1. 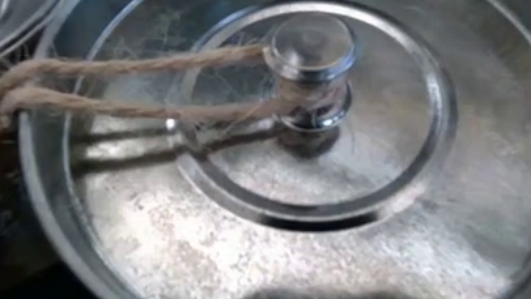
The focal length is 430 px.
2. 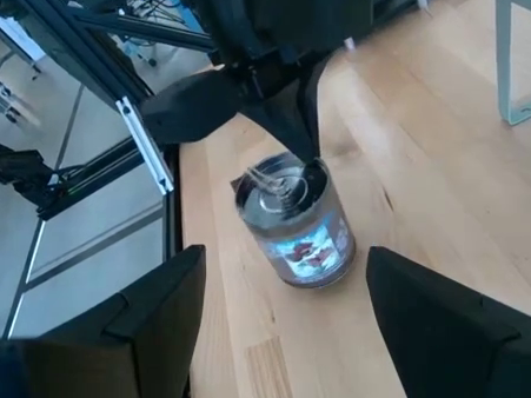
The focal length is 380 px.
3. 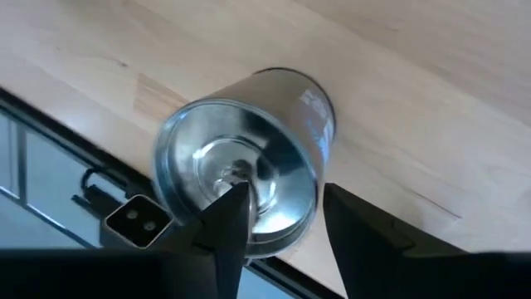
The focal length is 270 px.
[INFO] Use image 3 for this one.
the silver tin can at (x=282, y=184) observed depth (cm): 11
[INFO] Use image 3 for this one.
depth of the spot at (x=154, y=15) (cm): 19
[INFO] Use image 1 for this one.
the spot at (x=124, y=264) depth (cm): 8
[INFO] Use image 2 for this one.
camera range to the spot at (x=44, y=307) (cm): 195
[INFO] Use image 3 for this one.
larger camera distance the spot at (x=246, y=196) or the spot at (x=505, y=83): spot at (x=505, y=83)
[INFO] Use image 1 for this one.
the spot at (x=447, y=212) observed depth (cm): 8
